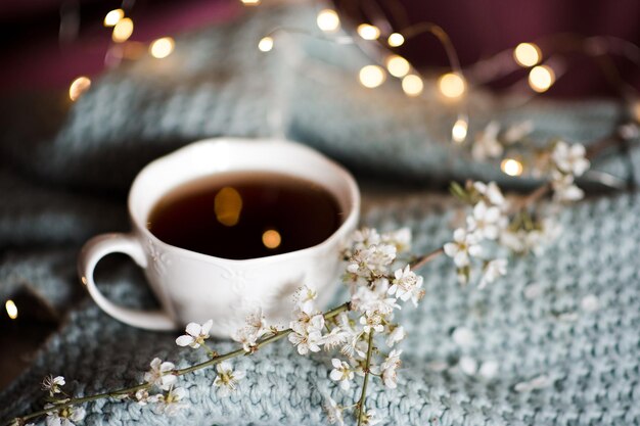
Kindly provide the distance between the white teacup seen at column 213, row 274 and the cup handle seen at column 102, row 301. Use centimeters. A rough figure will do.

~6 cm

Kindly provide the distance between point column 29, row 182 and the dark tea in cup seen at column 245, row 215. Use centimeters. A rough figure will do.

~16 cm

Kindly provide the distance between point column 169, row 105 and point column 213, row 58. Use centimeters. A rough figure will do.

~7 cm

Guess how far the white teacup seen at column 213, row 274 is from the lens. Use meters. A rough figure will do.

~0.41 m

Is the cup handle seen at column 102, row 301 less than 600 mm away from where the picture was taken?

yes

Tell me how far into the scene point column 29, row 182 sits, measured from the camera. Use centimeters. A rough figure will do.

~56 cm

